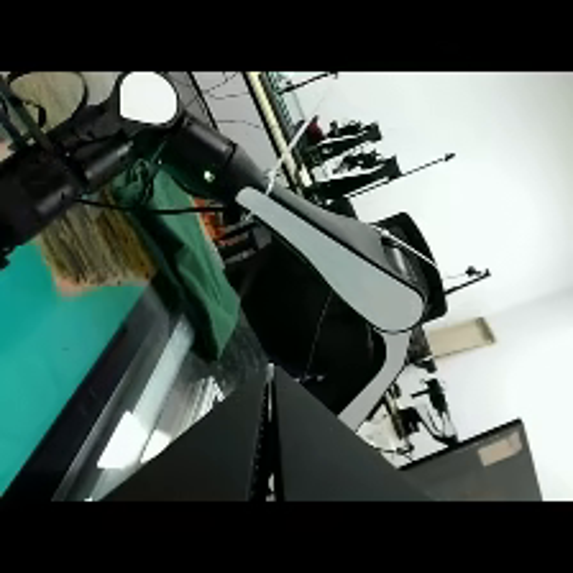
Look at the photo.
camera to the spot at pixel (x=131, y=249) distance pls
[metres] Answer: 0.89
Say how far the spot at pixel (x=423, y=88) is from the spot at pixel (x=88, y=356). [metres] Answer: 4.97
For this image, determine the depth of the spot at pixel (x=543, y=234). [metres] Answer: 5.55
